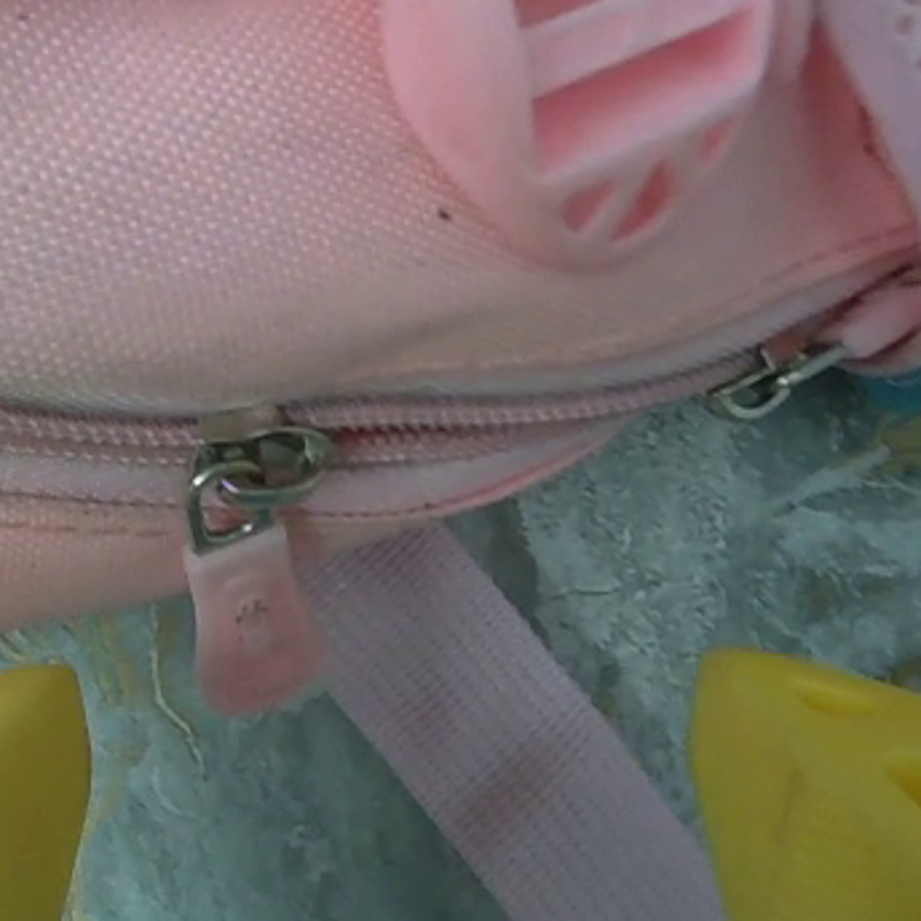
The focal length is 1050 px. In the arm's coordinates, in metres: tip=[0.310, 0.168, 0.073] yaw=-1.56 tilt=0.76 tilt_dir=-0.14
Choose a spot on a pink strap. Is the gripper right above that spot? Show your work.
Pink strap: pixel (453, 742)
Where the gripper would land: (331, 679)
Gap right in the image: about 0.017 m
Gap up in the image: about -0.009 m
Image right, in the arm's axes = (cos(yaw), sin(yaw)) = (cos(-1.56), sin(-1.56)) = (0.011, -1.000)
Image up, in the arm's axes = (-sin(yaw), cos(yaw)) = (1.000, 0.011)
Move = gap right * image right + gap up * image up = 0.017 * (0.011, -1.000) + (-0.009) * (1.000, 0.011) = (-0.009, -0.017) m
Target = tip + move = (0.310, 0.168) + (-0.009, -0.017) = (0.301, 0.151) m
Length of the move = sqrt((-0.009)^2 + (-0.017)^2) = 0.019 m
Lined up (within 0.02 m)? 0.019 < 0.02, so yes
